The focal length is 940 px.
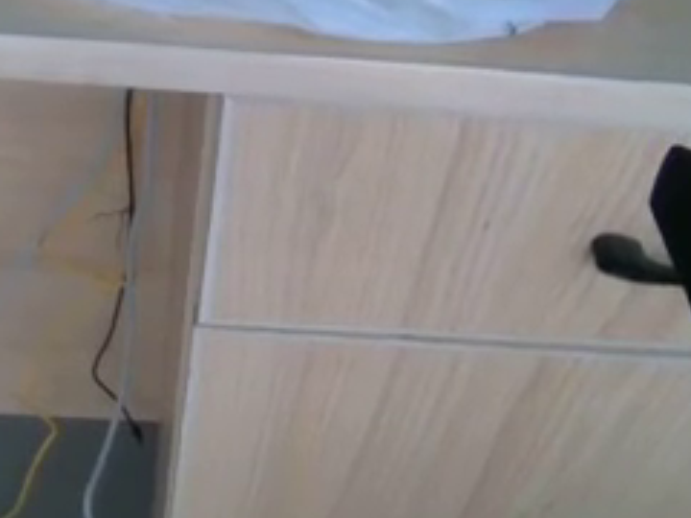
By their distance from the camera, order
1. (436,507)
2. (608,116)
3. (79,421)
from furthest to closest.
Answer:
(79,421)
(436,507)
(608,116)

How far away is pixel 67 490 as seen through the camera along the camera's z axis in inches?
47.40

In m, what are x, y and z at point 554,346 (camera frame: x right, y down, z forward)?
(0.100, 0.042, 0.471)

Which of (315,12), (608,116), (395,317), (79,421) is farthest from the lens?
(79,421)

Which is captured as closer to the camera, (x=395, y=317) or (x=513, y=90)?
(x=513, y=90)

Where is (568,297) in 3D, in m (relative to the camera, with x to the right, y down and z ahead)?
(0.101, 0.017, 0.446)

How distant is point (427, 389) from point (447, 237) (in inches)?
4.28

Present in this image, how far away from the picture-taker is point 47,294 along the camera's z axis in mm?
1095

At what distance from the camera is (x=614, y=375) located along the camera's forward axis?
493 mm

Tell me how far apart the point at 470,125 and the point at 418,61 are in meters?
0.04

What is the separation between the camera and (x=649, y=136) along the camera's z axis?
38.0 centimetres

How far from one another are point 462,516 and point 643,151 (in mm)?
281

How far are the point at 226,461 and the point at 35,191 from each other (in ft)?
1.83

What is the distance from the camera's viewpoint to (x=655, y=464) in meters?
0.56

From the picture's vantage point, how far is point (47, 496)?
119.7 cm

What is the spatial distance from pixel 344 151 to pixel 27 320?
85.9cm

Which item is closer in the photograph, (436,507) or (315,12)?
(315,12)

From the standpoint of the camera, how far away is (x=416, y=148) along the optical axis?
372 millimetres

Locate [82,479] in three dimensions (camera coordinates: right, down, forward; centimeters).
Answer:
(-34.2, 28.8, 121.7)

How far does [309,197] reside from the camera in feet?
1.26

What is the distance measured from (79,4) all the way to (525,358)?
27.3 cm

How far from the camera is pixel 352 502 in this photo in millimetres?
562

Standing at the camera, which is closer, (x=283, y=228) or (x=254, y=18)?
(x=254, y=18)
